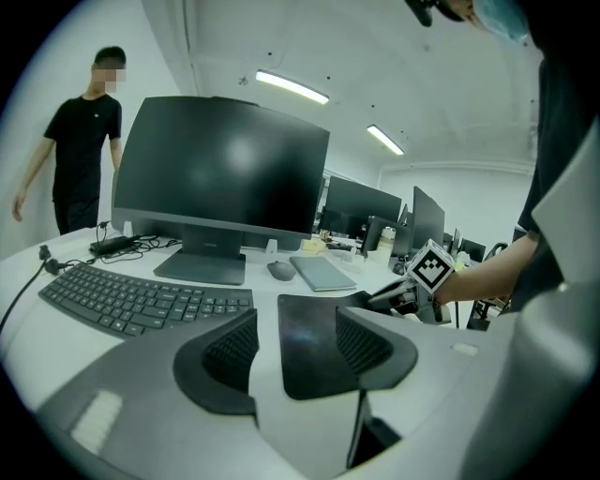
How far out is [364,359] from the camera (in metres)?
0.071

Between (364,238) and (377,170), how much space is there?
4491mm

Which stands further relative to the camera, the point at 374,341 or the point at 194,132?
the point at 194,132

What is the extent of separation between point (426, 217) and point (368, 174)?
410.2 cm

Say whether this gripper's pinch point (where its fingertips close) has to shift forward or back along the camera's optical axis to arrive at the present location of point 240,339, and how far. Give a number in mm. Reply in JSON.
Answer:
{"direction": "back", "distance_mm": 28}

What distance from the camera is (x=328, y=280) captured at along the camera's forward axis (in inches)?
15.28

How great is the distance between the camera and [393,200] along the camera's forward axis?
3.185 feet

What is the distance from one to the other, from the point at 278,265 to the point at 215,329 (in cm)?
32.0

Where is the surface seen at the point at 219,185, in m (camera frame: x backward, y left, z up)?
(-0.280, 0.179, 0.122)

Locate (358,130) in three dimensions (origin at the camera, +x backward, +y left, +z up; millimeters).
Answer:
(-2968, -1520, 2818)

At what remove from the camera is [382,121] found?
7.933 ft

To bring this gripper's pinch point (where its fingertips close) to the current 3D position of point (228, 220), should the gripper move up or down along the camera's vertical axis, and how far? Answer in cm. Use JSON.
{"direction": "up", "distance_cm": 9.6}

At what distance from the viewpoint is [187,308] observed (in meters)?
0.164

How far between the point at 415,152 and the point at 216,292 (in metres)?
5.096

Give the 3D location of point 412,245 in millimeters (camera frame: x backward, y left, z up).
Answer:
(-555, -526, -27)

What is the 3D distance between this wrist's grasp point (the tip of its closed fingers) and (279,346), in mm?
118

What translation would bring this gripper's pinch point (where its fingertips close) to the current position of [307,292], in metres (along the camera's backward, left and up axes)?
(-0.220, -0.012, -0.077)

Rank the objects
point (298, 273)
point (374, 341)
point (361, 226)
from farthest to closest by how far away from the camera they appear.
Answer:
point (361, 226), point (298, 273), point (374, 341)

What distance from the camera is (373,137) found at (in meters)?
3.049

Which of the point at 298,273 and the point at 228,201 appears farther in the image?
the point at 298,273

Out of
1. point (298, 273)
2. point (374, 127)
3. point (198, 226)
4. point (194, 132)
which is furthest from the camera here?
point (374, 127)

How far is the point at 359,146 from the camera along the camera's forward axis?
3.576 m

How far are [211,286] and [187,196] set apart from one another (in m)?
0.205

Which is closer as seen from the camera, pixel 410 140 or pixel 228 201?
pixel 228 201

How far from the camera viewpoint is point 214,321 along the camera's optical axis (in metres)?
0.077

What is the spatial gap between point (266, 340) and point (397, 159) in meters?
5.399

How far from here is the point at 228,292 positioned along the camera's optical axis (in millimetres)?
232
